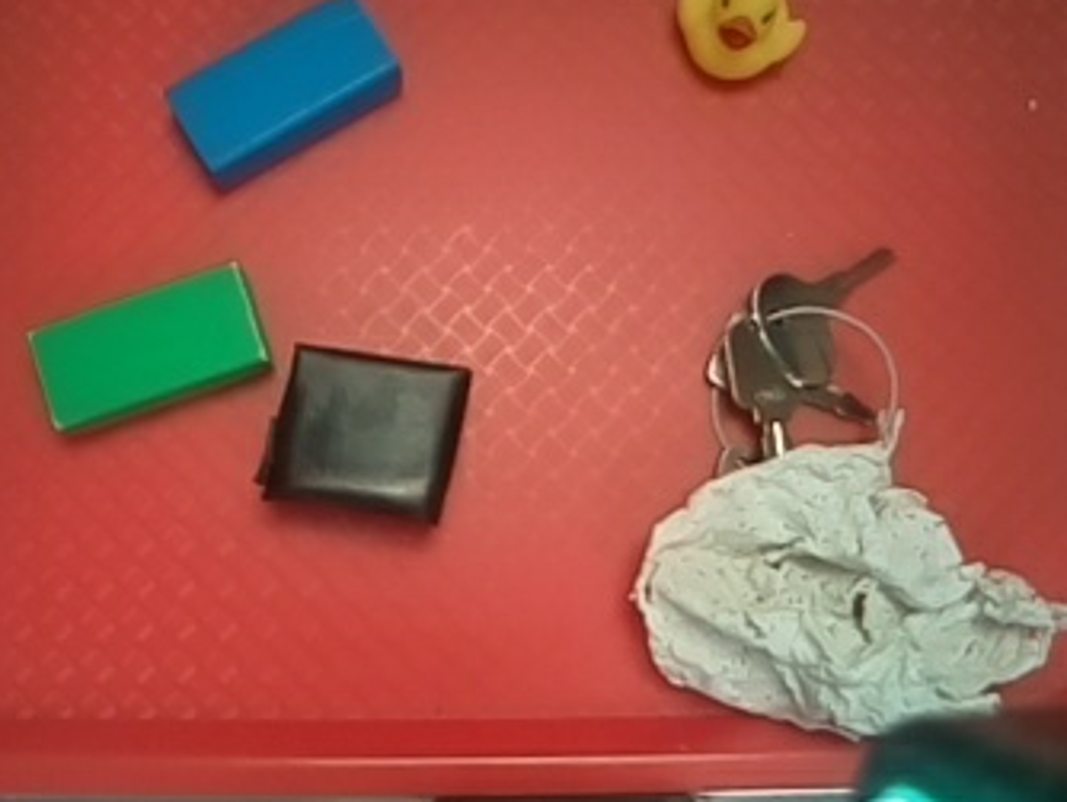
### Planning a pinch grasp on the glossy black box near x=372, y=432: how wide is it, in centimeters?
4.7cm

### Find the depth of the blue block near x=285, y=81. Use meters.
0.288m

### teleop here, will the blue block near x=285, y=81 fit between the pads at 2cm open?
Nope

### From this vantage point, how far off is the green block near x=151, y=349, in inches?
11.1in

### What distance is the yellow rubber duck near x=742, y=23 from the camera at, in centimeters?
28.3cm

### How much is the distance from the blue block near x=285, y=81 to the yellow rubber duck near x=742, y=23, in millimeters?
126mm

